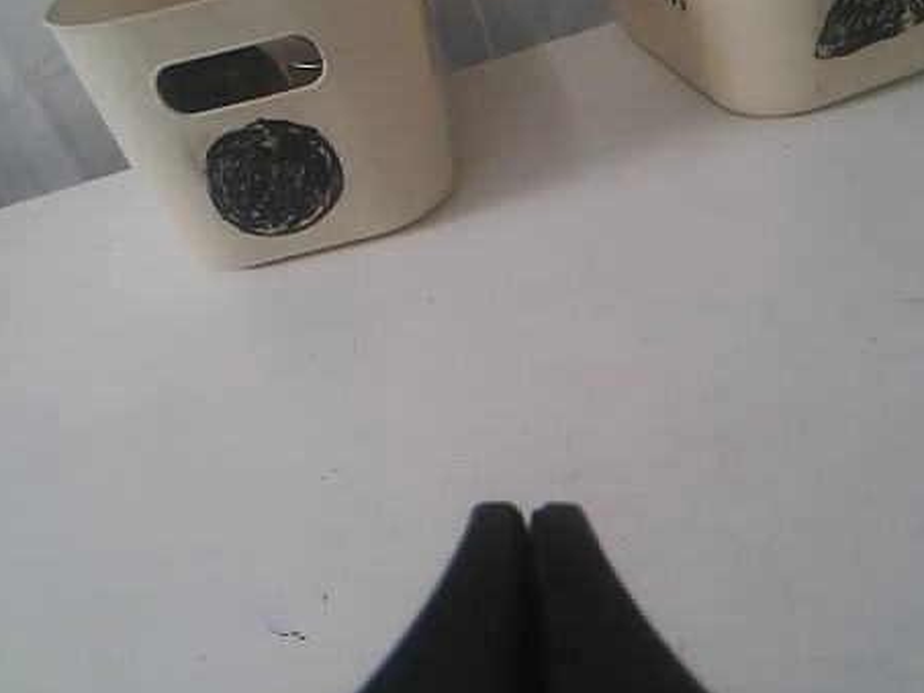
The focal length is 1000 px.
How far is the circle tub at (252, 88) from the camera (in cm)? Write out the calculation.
Real size ~ 15.8 cm
Edges: (103, 117), (428, 28)
Size in pixels = sqrt((428 - 103)**2 + (117 - 28)**2) = 337 px
Distance = focal length * real size / size in pixels = 1000 * 15.8 / 337 = 46.9 cm
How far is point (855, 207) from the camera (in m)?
0.451
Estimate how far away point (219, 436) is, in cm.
41.4
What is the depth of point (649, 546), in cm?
31.2
